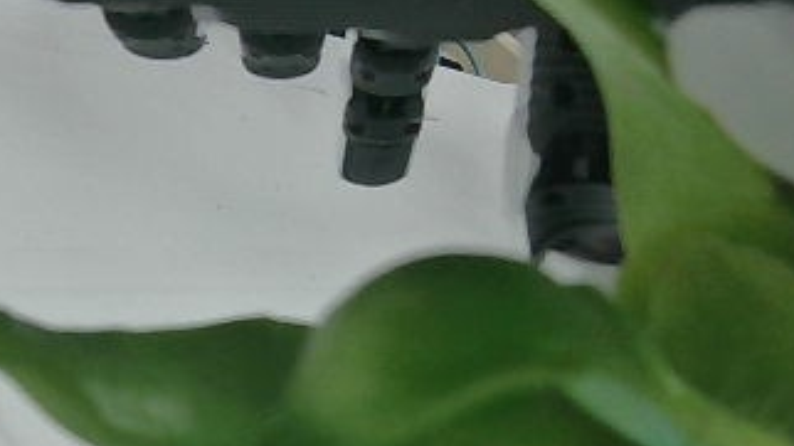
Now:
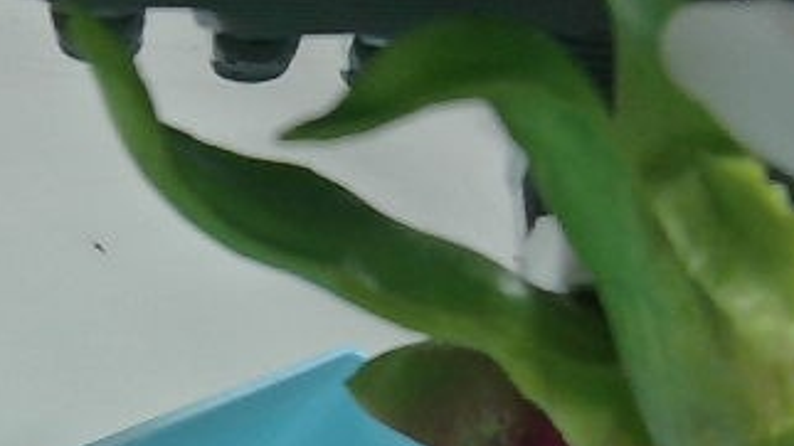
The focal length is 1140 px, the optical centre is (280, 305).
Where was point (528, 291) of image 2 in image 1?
moved
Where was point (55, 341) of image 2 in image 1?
out of view
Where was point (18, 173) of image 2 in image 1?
hidden
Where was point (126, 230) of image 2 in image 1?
out of view
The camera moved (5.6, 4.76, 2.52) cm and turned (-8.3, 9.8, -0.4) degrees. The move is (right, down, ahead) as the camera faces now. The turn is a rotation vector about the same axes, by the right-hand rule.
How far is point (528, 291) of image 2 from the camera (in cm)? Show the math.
Match in image 1: it moved, so can't triangulate
Depth by eye ≈ 14.1 cm
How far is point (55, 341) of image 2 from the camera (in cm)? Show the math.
Match in image 1: out of view, so can't triangulate
Depth by eye ≈ 48.7 cm
